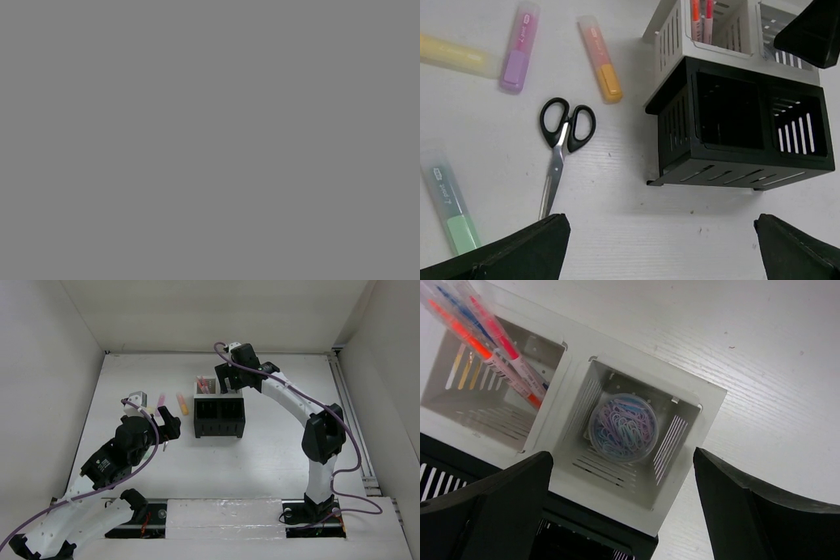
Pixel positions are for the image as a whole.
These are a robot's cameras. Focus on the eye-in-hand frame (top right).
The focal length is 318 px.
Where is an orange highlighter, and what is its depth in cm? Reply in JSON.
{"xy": [601, 60], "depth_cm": 40.0}
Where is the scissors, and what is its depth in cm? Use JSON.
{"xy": [559, 145], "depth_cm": 36.9}
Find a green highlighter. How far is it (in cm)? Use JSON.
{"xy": [450, 202], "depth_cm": 30.7}
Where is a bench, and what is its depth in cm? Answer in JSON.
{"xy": [656, 237], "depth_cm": 39.8}
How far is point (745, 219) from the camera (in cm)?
45.7
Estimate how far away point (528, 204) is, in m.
0.35
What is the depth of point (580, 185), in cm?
37.4
